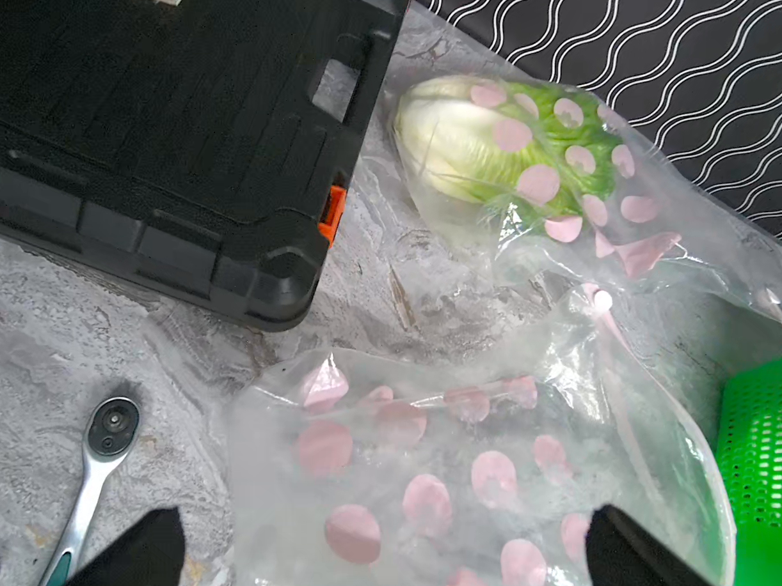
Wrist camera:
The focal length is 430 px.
- Lateral offset direction of the ratchet wrench at (97,482) relative to the TCP: left or right? Tell me briefly.
- From what I can see, left.
- How far forward of the tool tip is the ratchet wrench at (97,482), along the tool axis? Tell me briefly.
- About 9.9 cm along the axis.
